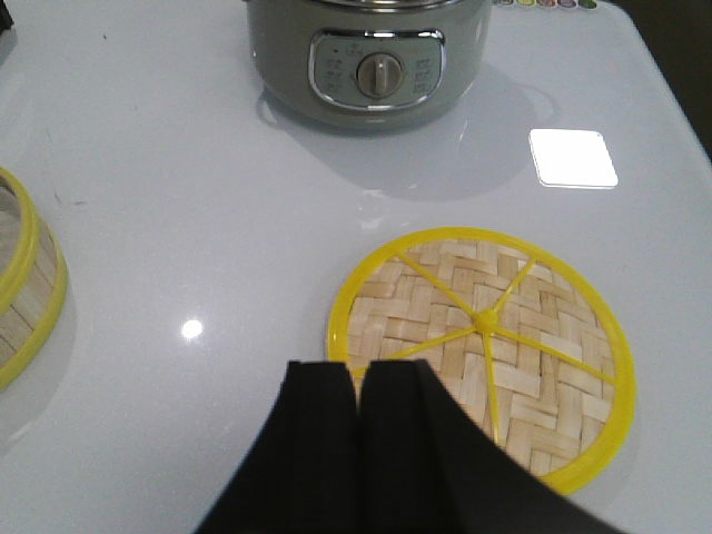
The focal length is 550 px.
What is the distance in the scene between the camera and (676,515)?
35.2 centimetres

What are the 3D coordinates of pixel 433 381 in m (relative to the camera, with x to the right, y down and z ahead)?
(0.016, 0.025, 0.107)

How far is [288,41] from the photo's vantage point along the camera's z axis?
488mm

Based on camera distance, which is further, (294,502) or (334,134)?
(334,134)

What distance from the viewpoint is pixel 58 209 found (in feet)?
1.587

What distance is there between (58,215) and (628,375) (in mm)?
474

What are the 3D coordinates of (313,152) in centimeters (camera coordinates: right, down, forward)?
(-3.9, -10.0, 54.2)

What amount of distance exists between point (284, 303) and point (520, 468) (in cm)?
36.4

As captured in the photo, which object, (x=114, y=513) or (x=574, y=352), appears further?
(x=574, y=352)

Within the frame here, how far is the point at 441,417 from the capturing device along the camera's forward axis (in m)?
0.094

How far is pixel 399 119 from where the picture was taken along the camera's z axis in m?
0.529

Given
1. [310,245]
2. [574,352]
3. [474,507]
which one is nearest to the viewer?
[474,507]

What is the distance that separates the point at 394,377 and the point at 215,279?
35.7 centimetres

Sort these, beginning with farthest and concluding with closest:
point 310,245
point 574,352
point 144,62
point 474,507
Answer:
point 144,62, point 310,245, point 574,352, point 474,507

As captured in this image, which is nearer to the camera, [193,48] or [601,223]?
[601,223]

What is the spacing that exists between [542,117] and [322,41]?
26.4 centimetres

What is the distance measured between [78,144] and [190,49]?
0.184m

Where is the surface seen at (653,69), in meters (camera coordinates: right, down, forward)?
(0.357, -0.219, 0.657)

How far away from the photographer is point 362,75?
47.7cm

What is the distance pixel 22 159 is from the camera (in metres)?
0.519

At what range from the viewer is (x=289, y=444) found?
0.285 ft

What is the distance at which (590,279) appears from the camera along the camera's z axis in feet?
1.524

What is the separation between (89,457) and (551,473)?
0.294 metres
